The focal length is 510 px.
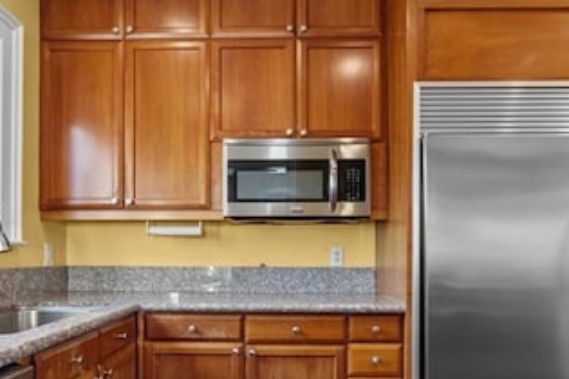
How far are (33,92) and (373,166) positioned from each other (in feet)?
5.78

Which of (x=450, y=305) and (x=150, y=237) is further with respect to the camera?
(x=150, y=237)

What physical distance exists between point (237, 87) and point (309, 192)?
2.17 ft

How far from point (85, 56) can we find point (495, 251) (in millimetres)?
2207

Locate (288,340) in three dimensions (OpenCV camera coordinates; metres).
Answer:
(0.01, 0.68, 2.19)

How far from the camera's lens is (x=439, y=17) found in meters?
2.34

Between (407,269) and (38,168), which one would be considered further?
(38,168)

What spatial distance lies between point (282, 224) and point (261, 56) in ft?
2.97

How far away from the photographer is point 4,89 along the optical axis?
7.90 feet

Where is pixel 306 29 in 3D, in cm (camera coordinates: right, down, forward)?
(10, -79, 270)

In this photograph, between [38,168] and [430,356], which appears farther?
[38,168]

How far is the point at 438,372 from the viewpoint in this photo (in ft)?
6.76

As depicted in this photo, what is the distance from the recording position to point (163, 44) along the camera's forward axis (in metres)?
2.71

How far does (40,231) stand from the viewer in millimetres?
2623

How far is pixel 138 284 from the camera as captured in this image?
2.85 m

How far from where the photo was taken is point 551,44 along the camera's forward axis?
233cm

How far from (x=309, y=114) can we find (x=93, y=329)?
1.52 meters

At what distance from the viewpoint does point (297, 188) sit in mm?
2562

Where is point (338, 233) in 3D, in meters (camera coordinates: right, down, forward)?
(0.30, 0.27, 2.90)

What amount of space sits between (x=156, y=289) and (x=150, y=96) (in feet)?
3.49

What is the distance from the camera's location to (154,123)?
8.77 feet
